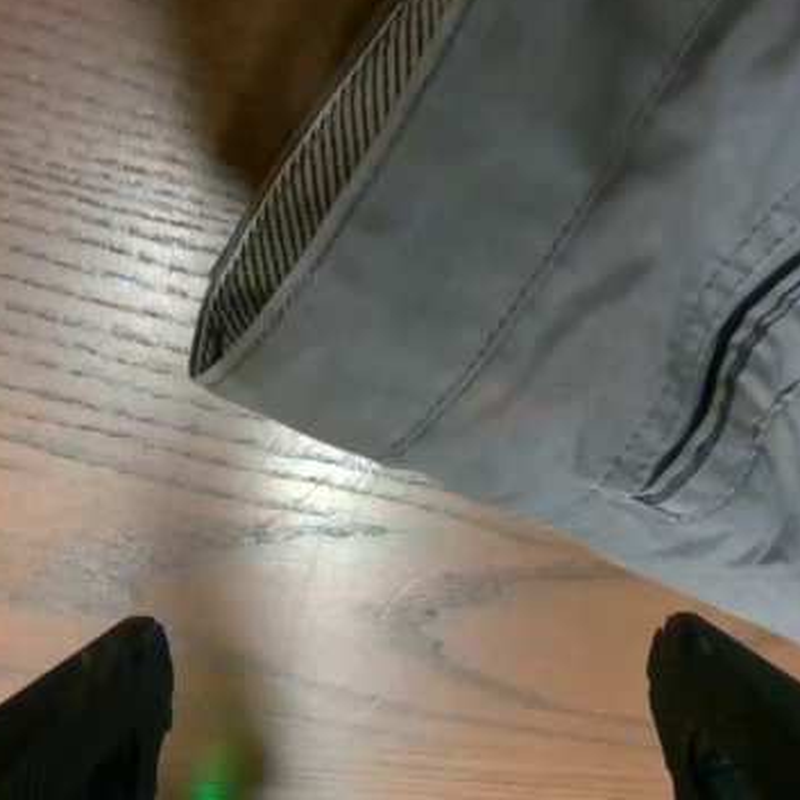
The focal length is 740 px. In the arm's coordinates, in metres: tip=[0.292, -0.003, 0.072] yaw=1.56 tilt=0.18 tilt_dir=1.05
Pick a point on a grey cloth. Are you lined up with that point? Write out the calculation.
Grey cloth: pixel (687, 282)
Spot straight below the gripper: (359, 391)
Error right in the picture ≈ 0.074 m
Error up in the picture ≈ 0.016 m
Picture right, in the arm's axes = (cos(yaw), sin(yaw)) = (cos(1.56), sin(1.56)) = (0.011, 1.000)
Picture up, in the arm's axes = (-sin(yaw), cos(yaw)) = (-1.000, 0.011)
Move = error right × picture right + error up × picture up = 0.074 × (0.011, 1.000) + 0.016 × (-1.000, 0.011) = (-0.015, 0.074) m
New position = tip + move = (0.292, -0.003) + (-0.015, 0.074) = (0.277, 0.071) m
Length of the move = √((-0.015)² + 0.074²) = 0.076 m
Lined up (within 0.02 m)? 0.076 ≥ 0.02, so no
